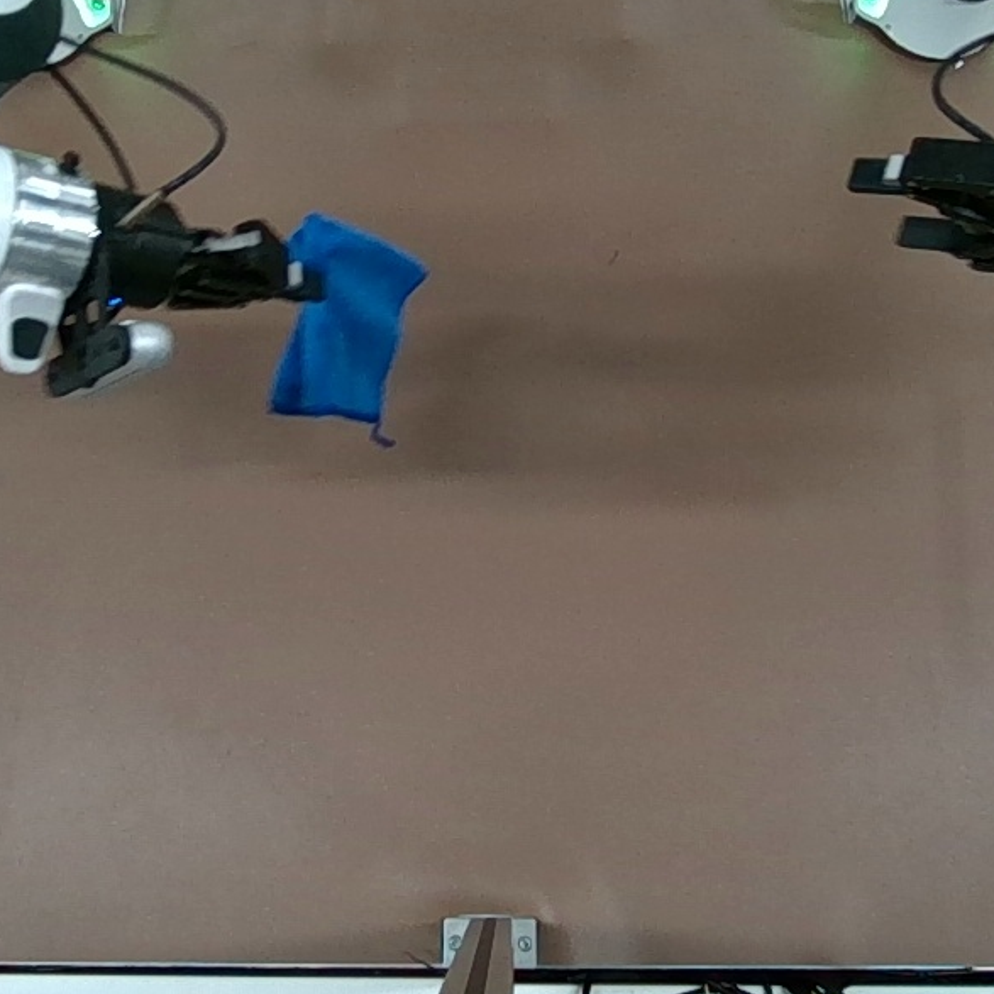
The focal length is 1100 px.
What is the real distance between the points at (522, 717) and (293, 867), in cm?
24.5
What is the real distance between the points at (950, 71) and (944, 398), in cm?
41.1
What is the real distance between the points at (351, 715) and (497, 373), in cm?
37.1
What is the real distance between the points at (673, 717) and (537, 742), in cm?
12.9
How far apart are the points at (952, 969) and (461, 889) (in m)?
0.433
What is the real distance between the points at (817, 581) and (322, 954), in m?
0.570
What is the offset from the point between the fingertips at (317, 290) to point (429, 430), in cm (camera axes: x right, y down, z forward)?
7.0, 11.3, 30.1
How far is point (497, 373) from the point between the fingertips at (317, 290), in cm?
36.2
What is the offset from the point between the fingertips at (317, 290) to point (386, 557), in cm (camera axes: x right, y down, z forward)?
2.9, 23.8, 27.3
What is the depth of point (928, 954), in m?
0.957
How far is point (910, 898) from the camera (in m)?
0.975
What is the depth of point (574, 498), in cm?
110.9
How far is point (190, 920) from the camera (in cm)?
97.9
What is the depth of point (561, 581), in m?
1.078
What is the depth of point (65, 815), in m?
1.015
